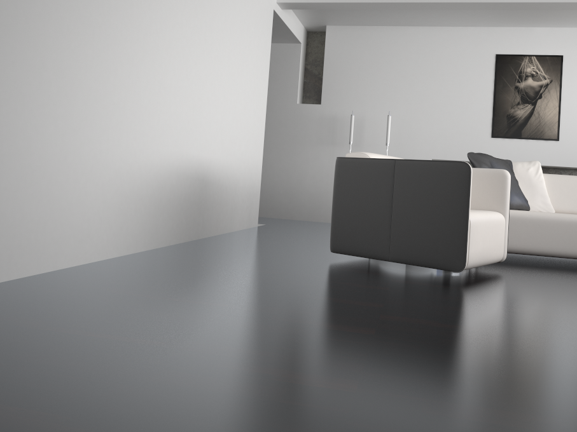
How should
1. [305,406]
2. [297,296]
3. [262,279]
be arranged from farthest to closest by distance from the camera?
1. [262,279]
2. [297,296]
3. [305,406]

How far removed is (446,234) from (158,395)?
2.21 m

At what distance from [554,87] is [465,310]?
5006 millimetres

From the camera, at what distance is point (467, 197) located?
3053 millimetres

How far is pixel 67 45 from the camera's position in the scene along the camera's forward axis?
2496 millimetres

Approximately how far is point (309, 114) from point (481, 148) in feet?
6.99

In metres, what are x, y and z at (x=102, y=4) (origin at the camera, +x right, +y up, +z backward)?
(-0.93, 1.05, -2.72)

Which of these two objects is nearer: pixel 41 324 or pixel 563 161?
pixel 41 324

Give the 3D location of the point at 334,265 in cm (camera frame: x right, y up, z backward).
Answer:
(27, -29, -337)

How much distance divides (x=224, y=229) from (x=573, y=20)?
14.8 feet

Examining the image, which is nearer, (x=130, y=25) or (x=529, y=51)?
(x=130, y=25)

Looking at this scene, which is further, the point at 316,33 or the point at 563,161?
the point at 316,33

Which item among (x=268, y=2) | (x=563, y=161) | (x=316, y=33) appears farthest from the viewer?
(x=316, y=33)

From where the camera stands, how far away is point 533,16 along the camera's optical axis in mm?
5963

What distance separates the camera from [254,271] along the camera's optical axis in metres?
2.97

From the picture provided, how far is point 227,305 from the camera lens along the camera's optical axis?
2.16 meters

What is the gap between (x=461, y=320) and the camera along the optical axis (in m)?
2.17

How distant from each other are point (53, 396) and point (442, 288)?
2068 mm

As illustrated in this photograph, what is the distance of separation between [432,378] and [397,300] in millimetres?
975

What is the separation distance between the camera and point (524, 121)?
644 centimetres

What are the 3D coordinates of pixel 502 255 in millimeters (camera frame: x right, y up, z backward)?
(1359, -250, -3585)

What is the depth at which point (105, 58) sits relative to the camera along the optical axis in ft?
9.20

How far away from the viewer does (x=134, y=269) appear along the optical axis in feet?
9.18
